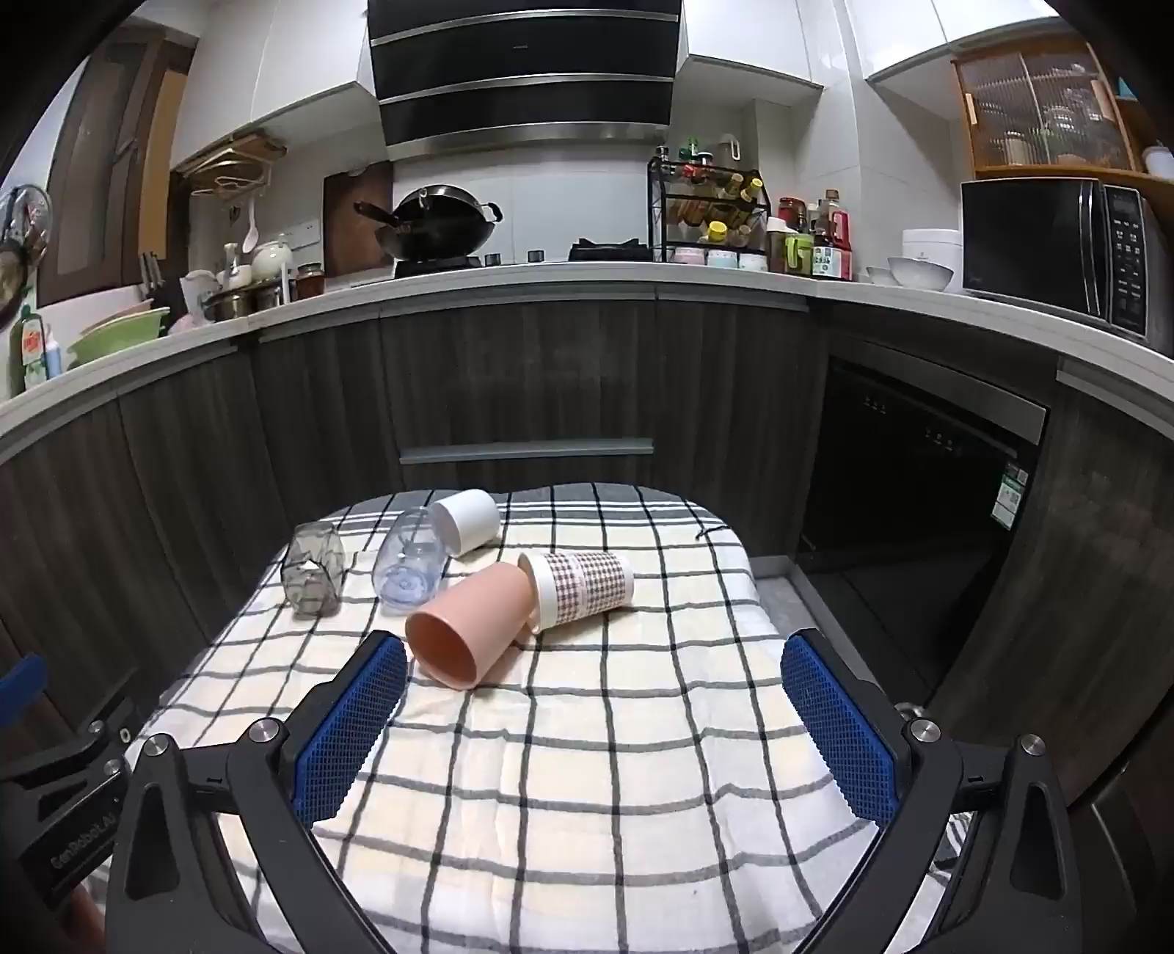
> Turn the picture a quarter turn clockwise: would the pink cup at pixel x=469, y=630 be above or below the dishwasher?
above
> If some code reports x(the white cup at pixel x=465, y=519) > x(the dishwasher) for this photo, which way across the image, left or right, does its x-axis run?
left
> If a grayscale depth render shows close things white and distant things black, which would be blacker, the pink cup at pixel x=469, y=630 or the white cup at pixel x=465, y=519?
the white cup
> Someone says the pink cup at pixel x=469, y=630 is nearer to the camera than the white cup at pixel x=465, y=519. Are they right?
yes
